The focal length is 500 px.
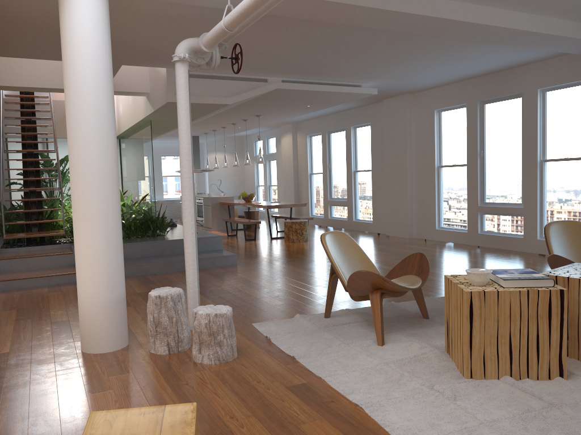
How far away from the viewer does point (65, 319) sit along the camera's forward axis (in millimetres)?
4489

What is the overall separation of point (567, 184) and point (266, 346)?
5.30 metres

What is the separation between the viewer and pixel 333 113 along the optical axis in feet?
38.7

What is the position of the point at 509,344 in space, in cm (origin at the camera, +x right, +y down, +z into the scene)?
(122, 71, 280)

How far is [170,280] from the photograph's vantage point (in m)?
6.17

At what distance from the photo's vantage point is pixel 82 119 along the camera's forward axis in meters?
3.41

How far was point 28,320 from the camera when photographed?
447 centimetres

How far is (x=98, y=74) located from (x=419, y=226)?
718cm

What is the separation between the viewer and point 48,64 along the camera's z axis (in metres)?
7.02

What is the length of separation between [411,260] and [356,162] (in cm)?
741

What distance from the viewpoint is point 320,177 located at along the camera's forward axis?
12.8m

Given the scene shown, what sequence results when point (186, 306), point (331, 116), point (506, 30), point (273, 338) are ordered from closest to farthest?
point (273, 338)
point (186, 306)
point (506, 30)
point (331, 116)

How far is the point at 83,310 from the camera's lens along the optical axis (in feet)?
11.6

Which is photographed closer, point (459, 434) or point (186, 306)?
point (459, 434)

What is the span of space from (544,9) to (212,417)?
498 cm

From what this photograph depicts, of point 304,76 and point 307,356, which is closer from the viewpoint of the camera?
point 307,356

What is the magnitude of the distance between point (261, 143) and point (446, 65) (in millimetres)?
9422

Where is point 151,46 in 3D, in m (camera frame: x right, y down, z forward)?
(-1.54, -1.90, 5.59)

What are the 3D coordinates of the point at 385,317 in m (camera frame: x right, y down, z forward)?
(0.79, 0.83, 4.17)

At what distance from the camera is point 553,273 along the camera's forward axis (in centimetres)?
320

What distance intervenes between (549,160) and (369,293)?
4800 millimetres

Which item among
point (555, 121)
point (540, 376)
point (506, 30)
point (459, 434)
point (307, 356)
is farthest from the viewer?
point (555, 121)

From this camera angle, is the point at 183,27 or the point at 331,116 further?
the point at 331,116
